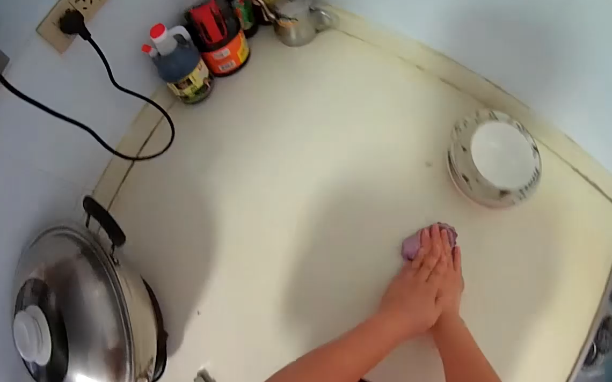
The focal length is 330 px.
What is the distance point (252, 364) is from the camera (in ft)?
1.716

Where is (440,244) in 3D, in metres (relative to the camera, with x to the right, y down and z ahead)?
(0.223, 0.086, 0.515)

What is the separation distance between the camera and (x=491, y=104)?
1.882 feet

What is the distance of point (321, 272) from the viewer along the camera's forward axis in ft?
1.872

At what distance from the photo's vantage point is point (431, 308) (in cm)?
42.3

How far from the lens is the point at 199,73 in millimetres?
581

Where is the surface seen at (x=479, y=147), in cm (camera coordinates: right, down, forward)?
(27.7, -8.0, 48.5)

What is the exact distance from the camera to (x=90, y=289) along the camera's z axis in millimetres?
376

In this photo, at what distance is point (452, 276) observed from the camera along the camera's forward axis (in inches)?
19.16

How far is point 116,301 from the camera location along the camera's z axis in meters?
0.370

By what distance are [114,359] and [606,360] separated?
1167 millimetres

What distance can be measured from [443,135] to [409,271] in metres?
0.282

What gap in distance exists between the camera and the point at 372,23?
2.138ft

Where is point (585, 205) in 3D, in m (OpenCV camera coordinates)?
(0.591, 0.007, 0.524)
